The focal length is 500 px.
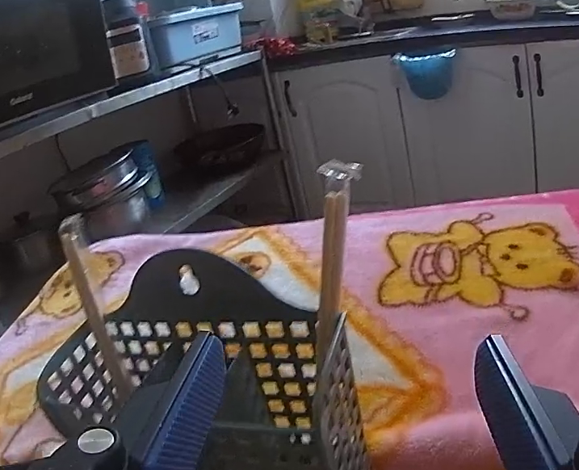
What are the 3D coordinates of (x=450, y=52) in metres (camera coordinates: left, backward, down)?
(-0.447, -1.286, -0.520)

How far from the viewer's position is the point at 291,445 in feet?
0.693

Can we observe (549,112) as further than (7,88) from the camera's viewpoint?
Yes

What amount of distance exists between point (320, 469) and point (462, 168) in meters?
1.440

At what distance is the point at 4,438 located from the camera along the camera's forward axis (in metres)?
0.391

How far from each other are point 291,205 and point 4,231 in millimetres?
1008

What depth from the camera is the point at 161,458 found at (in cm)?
7.9

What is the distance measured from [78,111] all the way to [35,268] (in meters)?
0.420

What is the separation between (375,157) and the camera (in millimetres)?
1636

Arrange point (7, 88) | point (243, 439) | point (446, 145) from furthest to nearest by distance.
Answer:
point (446, 145), point (7, 88), point (243, 439)

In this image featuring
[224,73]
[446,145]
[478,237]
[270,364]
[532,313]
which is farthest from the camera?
[224,73]

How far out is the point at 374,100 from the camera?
1.537m

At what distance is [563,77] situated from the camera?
123.2 cm

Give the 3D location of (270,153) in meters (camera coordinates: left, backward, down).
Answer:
(0.066, -1.693, -0.278)

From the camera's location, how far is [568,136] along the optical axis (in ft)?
4.269

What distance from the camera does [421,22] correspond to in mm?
1766

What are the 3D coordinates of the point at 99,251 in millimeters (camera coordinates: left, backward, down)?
(299, -741, 27)

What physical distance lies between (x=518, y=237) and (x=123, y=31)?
3.400 feet

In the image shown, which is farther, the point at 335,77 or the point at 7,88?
the point at 335,77

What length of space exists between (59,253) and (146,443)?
1.220m

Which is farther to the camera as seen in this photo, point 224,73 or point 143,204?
point 224,73

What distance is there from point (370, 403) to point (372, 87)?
132.9 cm

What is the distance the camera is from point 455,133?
1467 mm
